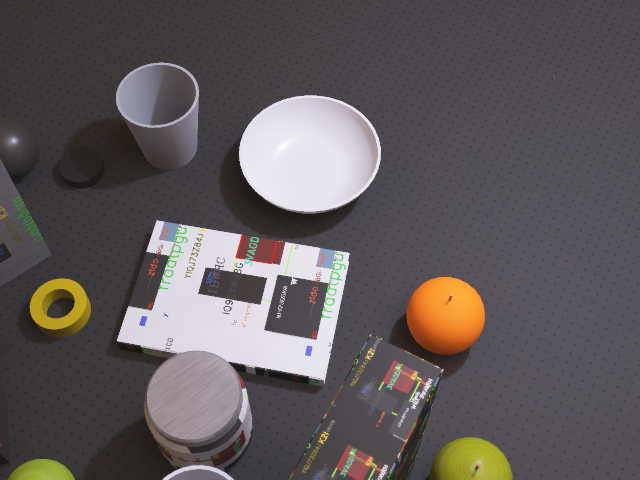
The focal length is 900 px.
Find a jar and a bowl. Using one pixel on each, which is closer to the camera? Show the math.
Jar: at (199, 411), depth ≈ 74.5 cm
Bowl: at (310, 154), depth ≈ 98.6 cm
Comparison: 74.5 < 98.6
Closer to the camera: jar
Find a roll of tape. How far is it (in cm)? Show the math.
Pixel: (53, 294)
Opposite edges: (47, 282), (72, 333)
Size in pixels = √((72 − 47)² + (333 − 282)²) = 57 px
Real size ≈ 5.8 cm
Distance from the camera = focal length × real size / size in pixels = 900 × 5.8 / 57 = 91.6 cm
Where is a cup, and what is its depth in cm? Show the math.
Pixel: (161, 105)
Opposite edges: (157, 63), (157, 167)
Size in pixels = 167 − 63 = 104 px
Real size ≈ 11.1 cm
Distance from the camera = focal length × real size / size in pixels = 900 × 11.1 / 104 = 96.1 cm
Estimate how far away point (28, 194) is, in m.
0.965
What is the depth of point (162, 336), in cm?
86.2
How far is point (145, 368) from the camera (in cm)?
86.6
